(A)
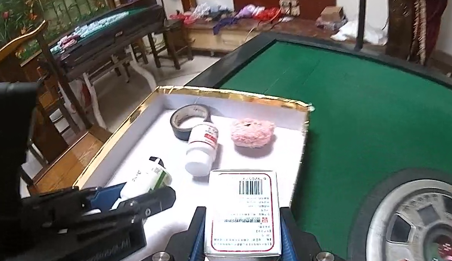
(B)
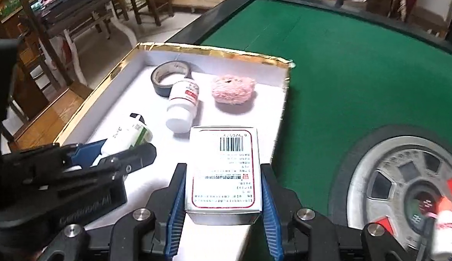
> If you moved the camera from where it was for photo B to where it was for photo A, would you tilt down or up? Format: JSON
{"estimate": "up"}
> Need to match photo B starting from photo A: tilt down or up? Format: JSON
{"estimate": "down"}
